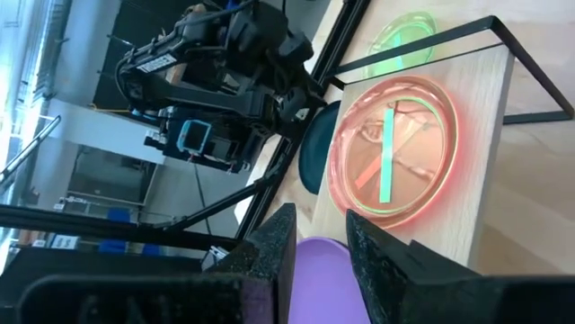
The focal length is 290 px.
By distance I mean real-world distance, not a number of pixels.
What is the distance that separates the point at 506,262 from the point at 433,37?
0.25m

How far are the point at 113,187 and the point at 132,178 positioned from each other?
0.32m

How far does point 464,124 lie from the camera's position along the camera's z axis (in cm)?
24.0

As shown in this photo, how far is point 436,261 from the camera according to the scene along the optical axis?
64 millimetres

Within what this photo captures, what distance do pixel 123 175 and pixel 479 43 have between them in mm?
5438

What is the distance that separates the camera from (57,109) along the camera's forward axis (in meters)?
4.27

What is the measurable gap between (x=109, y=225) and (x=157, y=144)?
229.9 centimetres

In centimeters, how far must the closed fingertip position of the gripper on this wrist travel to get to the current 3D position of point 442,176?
17.1

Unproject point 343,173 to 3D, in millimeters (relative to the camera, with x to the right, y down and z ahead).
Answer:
(64, 11, 339)

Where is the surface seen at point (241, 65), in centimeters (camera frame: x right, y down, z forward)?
(-7.7, -16.1, 47.2)

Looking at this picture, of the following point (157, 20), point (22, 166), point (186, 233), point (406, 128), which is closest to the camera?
point (406, 128)

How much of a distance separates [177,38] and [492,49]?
430 millimetres

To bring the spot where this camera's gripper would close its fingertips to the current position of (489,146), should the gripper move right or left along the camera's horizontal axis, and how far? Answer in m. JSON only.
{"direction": "right", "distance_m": 0.143}

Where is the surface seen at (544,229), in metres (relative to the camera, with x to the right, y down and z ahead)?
(0.260, 0.066, 0.292)

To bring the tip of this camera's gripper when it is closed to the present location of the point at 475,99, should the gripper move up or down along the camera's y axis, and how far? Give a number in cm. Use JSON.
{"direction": "up", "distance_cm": 7.2}

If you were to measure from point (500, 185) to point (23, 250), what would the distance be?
3595mm

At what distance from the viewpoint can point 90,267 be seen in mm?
2674

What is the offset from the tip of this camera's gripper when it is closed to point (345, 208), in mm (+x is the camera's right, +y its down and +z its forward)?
(52, 30, 209)

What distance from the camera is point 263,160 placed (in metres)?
0.88

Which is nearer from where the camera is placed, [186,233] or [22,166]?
[186,233]

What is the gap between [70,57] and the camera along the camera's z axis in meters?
4.14

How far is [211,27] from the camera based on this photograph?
44.6 centimetres

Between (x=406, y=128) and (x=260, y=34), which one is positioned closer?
(x=406, y=128)

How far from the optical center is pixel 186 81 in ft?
8.83

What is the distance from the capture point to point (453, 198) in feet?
0.76

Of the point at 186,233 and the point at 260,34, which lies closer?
the point at 260,34

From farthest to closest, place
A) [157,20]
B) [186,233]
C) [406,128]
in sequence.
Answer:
[157,20]
[186,233]
[406,128]
